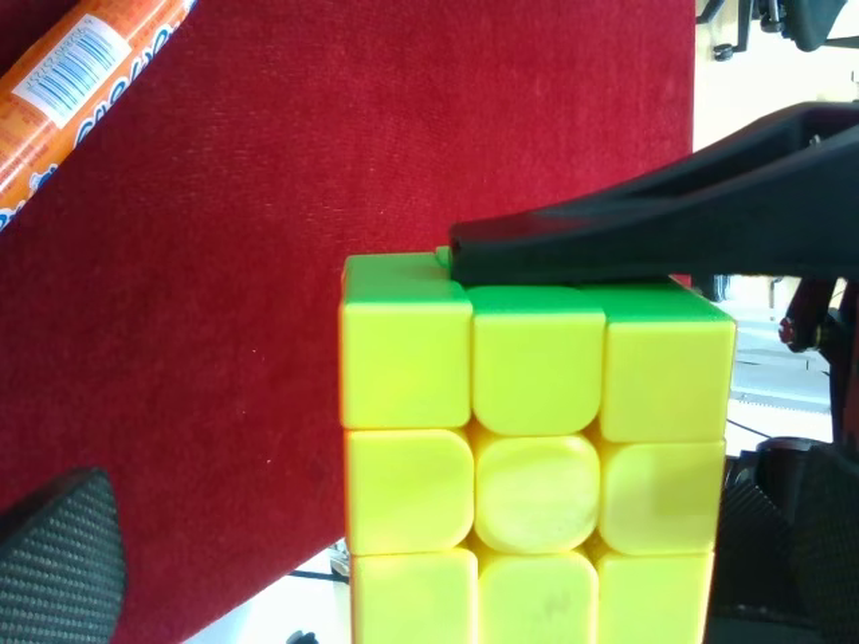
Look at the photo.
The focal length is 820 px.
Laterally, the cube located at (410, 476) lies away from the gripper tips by 0.7 cm to the left.
